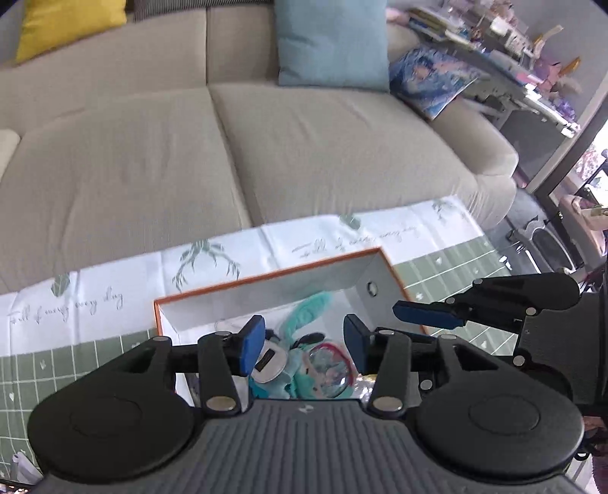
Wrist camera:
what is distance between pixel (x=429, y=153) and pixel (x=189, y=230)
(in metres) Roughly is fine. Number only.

0.68

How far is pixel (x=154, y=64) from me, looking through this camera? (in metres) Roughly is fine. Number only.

0.65

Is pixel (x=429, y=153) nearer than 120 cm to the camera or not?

Yes

